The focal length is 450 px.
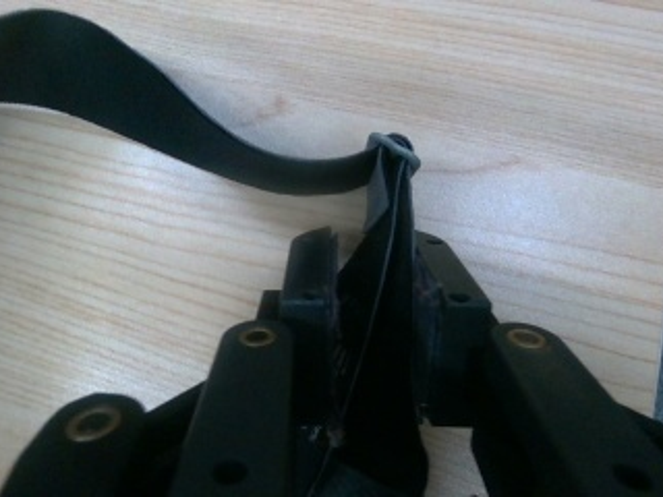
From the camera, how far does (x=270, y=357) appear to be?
65mm

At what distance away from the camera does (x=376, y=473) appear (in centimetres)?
8.0

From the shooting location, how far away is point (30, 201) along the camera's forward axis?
0.391ft

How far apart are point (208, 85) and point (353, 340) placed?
87 millimetres

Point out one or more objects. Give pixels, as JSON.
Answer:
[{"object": "strap", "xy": [92, 94]}]

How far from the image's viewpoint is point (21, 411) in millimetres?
108

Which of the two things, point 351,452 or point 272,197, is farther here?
point 272,197

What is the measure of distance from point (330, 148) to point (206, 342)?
6.1cm

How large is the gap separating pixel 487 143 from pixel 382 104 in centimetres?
3.1

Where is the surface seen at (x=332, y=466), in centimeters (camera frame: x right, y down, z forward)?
(0.0, 3.9, 8.0)

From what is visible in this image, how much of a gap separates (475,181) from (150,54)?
99 mm

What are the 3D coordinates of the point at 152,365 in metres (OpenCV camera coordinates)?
(-0.044, 0.029, 0.110)

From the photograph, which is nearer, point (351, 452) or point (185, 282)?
point (351, 452)

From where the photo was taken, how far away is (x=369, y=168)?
9.6 centimetres

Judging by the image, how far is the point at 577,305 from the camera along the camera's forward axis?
0.113m

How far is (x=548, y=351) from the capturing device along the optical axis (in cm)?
6.9

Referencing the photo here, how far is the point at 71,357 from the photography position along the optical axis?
11.1 cm
